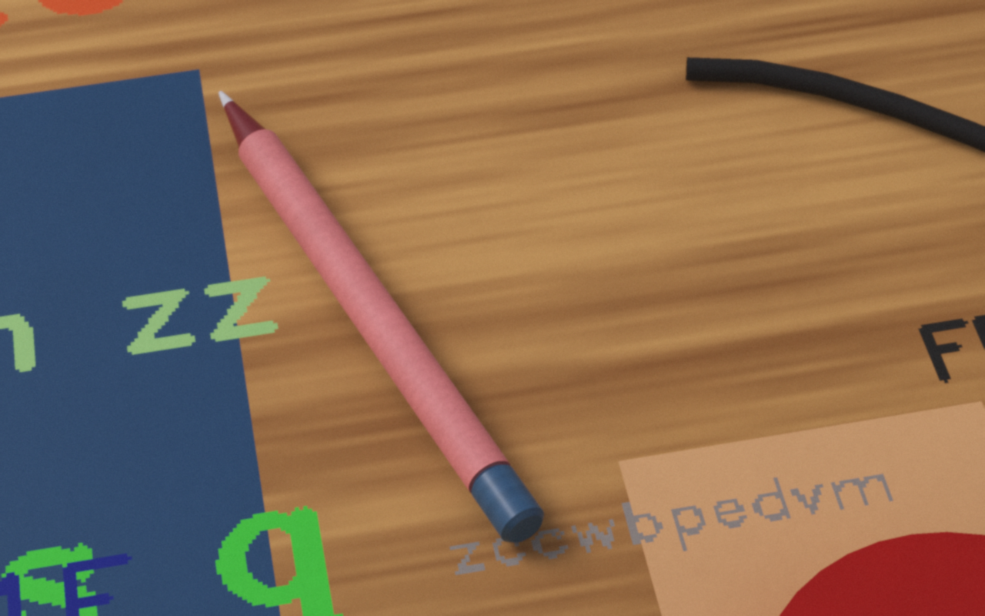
- Can you tell if the pen seen at (387, 331) is more than 35 inches away from the camera? (Y/N)
- N.
- Is point (693, 550) further back in the scene than point (855, 95)? (Y/N)
- N.
- What's the camera depth reading for point (679, 341)? Use inches. Tell me briefly.
- Roughly 16.1 inches.
